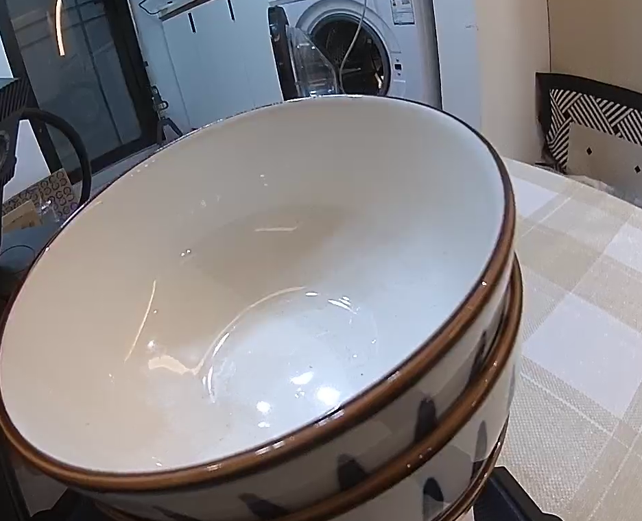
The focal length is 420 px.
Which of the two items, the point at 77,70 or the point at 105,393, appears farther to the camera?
the point at 77,70

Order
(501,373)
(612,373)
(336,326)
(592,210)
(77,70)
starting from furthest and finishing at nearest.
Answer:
(77,70) > (592,210) > (612,373) > (336,326) > (501,373)

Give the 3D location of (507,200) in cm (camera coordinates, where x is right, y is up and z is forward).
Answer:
(3.3, 1.2, 6.9)

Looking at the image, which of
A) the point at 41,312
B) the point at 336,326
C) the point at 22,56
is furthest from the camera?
the point at 22,56

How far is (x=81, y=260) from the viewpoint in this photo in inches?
4.28

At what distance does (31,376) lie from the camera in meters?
0.075

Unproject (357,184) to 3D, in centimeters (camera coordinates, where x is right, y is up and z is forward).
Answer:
(1.1, 2.4, 13.0)

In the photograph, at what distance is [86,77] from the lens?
79.15 inches

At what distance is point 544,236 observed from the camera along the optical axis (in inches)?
12.00

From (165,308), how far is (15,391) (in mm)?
61

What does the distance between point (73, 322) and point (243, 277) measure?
58 millimetres

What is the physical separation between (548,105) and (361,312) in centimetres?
150.5

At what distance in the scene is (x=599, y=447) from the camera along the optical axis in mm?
152

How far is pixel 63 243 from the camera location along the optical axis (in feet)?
0.345

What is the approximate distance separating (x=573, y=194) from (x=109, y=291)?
41.2 cm

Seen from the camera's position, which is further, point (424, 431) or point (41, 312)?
point (41, 312)

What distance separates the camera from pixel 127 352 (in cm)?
11.0

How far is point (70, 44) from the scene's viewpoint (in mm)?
1863

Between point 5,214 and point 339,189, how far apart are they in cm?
173.3

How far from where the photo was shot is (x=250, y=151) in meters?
0.137

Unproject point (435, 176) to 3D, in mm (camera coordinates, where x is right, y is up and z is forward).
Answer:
(30, 23, 108)

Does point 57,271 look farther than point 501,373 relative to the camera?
Yes

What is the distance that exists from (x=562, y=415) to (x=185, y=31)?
2.449 m
